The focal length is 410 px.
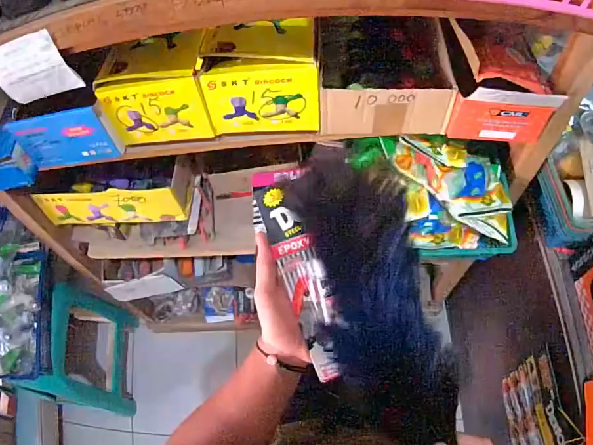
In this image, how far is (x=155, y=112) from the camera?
1.705 ft

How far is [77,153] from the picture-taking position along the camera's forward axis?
1.851 feet

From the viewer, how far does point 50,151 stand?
546 mm

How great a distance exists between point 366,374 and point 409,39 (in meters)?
0.544

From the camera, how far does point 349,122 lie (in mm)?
549

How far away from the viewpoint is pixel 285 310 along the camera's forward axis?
1.171 ft

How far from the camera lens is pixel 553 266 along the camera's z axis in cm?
63.3

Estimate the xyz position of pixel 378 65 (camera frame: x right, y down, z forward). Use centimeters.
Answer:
(12.4, -24.9, 59.7)

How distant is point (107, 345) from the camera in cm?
119.4

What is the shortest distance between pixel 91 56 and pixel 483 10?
1.566 feet

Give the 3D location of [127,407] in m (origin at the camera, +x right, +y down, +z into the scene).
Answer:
(-0.630, 0.653, 1.253)

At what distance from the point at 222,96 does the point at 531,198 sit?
0.592 metres

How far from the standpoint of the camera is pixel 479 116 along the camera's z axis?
0.507 meters

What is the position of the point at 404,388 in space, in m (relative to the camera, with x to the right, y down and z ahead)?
(0.097, 0.158, 0.348)

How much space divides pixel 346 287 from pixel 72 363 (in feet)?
3.733

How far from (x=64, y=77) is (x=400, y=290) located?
44.1 cm

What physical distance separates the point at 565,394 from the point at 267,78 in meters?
0.718

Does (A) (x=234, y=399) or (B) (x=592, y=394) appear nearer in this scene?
(A) (x=234, y=399)

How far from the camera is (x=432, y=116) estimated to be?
0.531m
